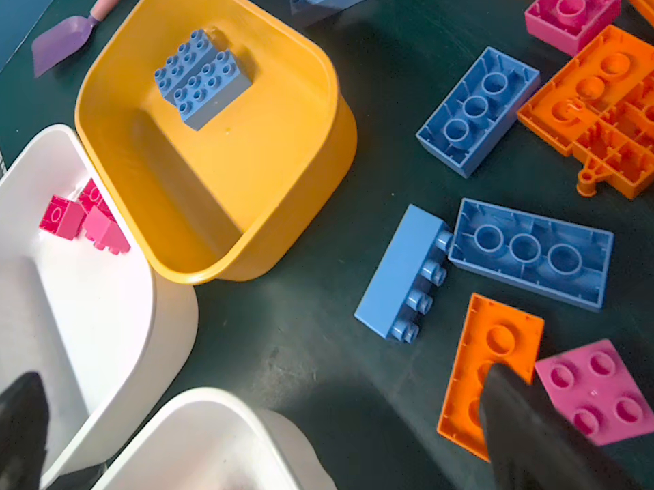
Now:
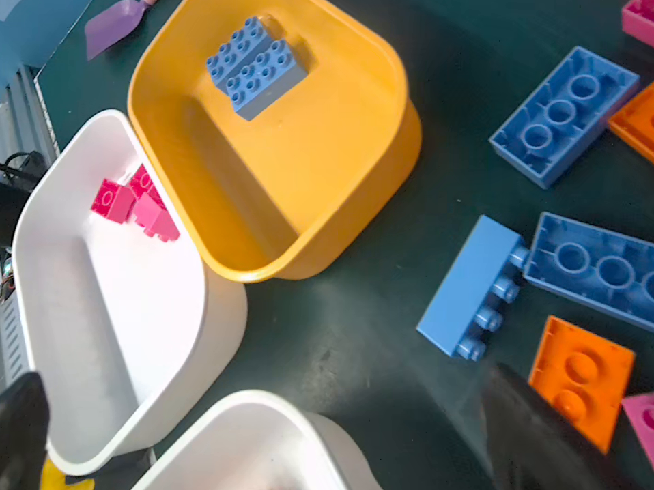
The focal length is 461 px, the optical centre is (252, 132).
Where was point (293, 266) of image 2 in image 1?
[239, 264]
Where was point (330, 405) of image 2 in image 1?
[280, 400]
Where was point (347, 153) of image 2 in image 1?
[290, 156]
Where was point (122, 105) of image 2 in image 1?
[70, 120]
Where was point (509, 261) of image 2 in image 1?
[435, 245]
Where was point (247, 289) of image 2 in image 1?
[197, 294]
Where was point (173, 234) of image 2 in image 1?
[124, 246]
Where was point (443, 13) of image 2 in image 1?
[373, 21]
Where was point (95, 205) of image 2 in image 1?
[44, 223]
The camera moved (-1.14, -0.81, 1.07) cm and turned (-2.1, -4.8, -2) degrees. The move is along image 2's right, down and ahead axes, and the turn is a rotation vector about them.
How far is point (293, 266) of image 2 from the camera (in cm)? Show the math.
Same point in image 1: (239, 264)
Lens distortion: small, but non-square pixels can throw off triangulation
Depth ≈ 25.9 cm
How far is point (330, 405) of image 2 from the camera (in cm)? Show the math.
Same point in image 1: (280, 400)
Lens distortion: small, but non-square pixels can throw off triangulation
Depth ≈ 26.9 cm
